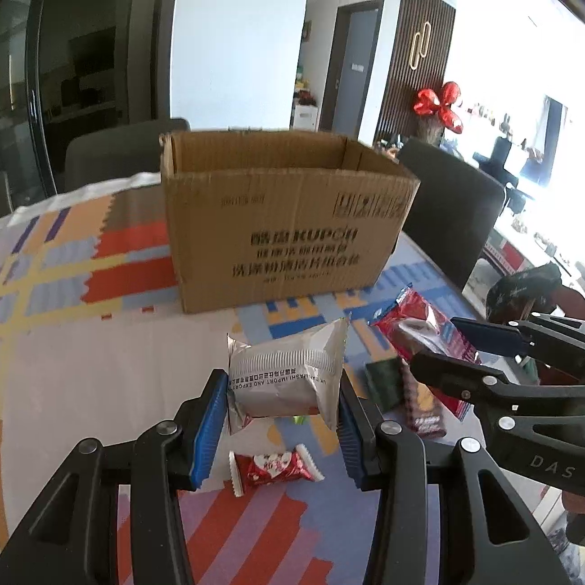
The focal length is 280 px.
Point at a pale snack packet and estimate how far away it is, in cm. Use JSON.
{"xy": [287, 376], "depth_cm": 10.7}
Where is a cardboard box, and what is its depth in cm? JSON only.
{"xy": [270, 216], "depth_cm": 21.1}
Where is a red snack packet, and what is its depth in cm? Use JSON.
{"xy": [249, 470], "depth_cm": 16.8}
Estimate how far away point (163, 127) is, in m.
0.58
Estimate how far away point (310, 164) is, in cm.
32.7
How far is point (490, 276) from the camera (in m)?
1.65
